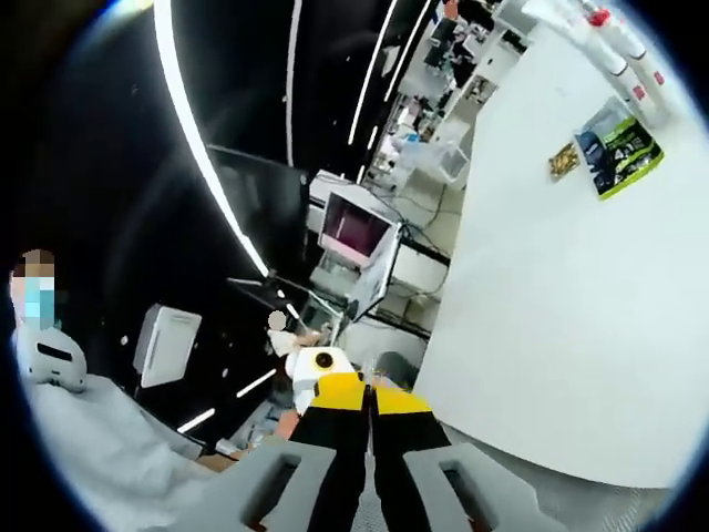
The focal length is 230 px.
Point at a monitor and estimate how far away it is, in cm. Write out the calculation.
Pixel: (352, 229)
Edges: (325, 217), (375, 245)
Size in pixels = √((375 - 325)² + (245 - 217)²) = 57 px
Real size ≈ 20.3 cm
Depth = focal length · real size / size in pixels = 230 · 20.3 / 57 = 81.9 cm
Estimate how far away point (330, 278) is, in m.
5.290
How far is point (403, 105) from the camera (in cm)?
427.2
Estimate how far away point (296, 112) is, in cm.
265.5
